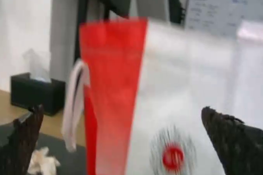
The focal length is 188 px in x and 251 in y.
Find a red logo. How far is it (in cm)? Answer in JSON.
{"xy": [173, 158], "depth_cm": 19.0}
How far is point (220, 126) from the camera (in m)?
0.105
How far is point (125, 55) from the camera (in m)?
0.196
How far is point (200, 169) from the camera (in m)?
0.186
